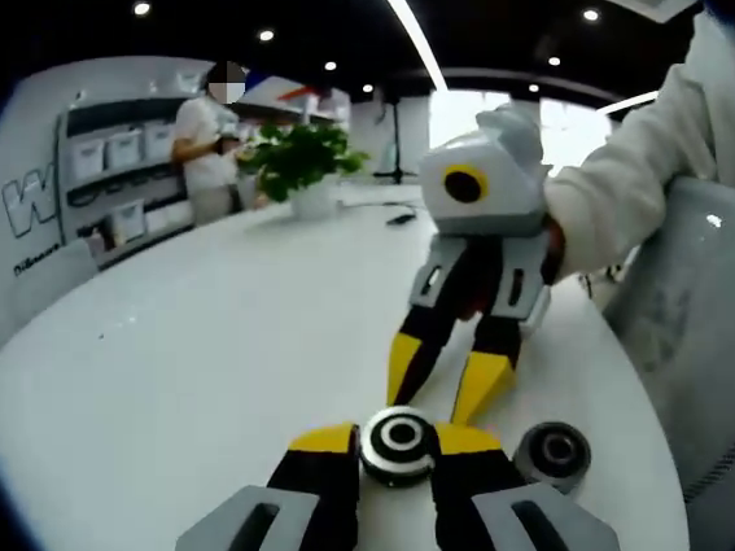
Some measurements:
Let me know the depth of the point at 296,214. I'd estimate 30.8 inches.
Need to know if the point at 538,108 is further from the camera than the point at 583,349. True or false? true
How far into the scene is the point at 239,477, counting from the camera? Looks like 4.2 inches.
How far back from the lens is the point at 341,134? Roughly 27.9 inches from the viewpoint.
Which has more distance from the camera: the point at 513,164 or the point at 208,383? The point at 208,383, by depth.
